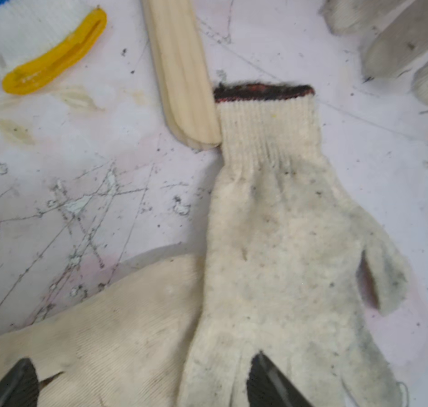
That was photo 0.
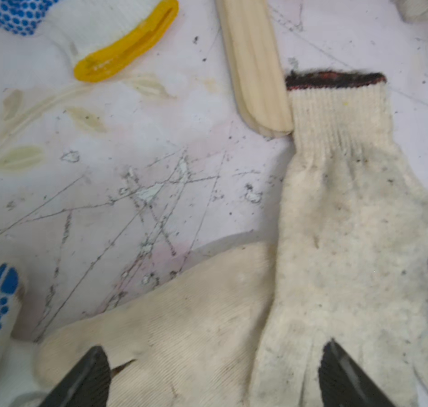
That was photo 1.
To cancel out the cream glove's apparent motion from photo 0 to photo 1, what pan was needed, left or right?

Right.

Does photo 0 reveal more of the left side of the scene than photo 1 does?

No.

